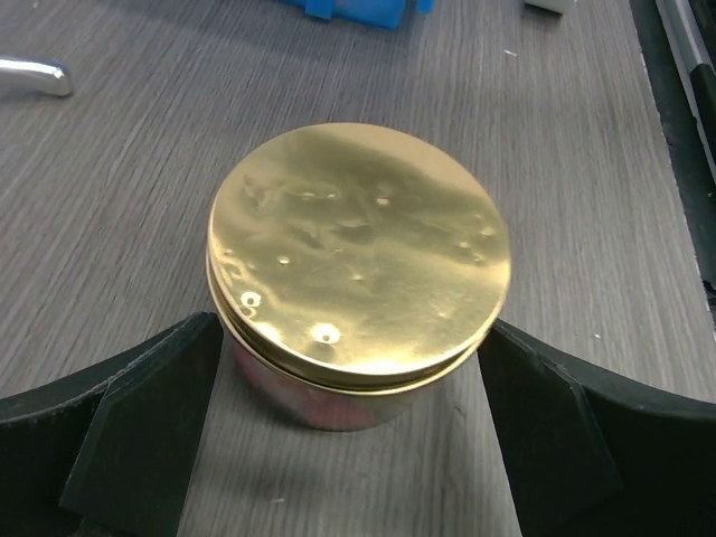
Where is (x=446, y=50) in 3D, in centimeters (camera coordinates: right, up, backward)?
(5.5, 13.8, -27.3)

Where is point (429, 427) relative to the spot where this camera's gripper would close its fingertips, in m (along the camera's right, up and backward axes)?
(0.029, -0.038, -0.009)

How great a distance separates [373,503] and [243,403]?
0.181 ft

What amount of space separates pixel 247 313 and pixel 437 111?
18.8 centimetres

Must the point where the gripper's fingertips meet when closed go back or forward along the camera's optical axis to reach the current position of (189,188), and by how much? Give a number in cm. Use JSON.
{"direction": "forward", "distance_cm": 4.6}

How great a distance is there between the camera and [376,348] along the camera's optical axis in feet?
0.328

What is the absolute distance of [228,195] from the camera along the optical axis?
0.380 ft

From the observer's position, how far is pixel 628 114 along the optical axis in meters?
0.267

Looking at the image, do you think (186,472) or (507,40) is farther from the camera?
(507,40)

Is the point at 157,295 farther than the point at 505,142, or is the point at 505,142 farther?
the point at 505,142

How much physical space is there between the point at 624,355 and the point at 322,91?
0.643ft

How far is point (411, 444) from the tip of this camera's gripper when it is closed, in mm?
49

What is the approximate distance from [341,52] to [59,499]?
25.4 centimetres

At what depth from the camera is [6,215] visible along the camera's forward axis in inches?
6.96

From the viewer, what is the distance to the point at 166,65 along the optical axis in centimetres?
23.3

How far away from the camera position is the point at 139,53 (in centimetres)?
23.4

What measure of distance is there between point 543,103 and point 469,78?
1.83 inches

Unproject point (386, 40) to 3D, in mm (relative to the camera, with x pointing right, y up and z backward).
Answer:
(17, 142, -270)

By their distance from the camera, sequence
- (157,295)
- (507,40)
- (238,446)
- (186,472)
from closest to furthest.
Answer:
(186,472)
(238,446)
(157,295)
(507,40)

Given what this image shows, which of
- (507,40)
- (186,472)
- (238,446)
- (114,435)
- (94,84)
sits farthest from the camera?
(507,40)

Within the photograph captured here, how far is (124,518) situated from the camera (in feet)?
0.287

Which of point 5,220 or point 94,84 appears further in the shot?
point 94,84

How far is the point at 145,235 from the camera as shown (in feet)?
0.594

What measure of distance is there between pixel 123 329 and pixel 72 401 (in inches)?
3.67

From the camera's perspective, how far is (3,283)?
0.163 meters

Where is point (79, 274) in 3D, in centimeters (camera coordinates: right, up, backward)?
(-10.8, -0.1, -16.9)

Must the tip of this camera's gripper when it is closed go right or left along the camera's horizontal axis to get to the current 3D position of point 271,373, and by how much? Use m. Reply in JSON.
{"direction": "left", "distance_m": 0.018}
